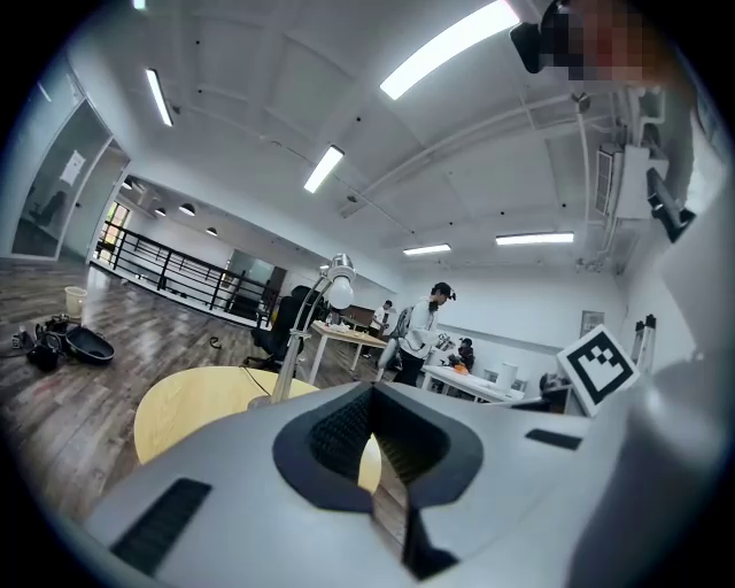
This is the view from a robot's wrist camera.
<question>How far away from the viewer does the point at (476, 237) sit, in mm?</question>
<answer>3377mm.</answer>
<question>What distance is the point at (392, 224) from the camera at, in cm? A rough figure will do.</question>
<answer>423cm.</answer>
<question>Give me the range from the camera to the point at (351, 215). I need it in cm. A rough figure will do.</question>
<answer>437cm.</answer>
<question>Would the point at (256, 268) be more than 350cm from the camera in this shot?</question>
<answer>Yes.</answer>
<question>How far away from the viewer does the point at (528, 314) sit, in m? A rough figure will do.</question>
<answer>2.87m.</answer>
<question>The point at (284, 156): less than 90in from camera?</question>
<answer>No.</answer>
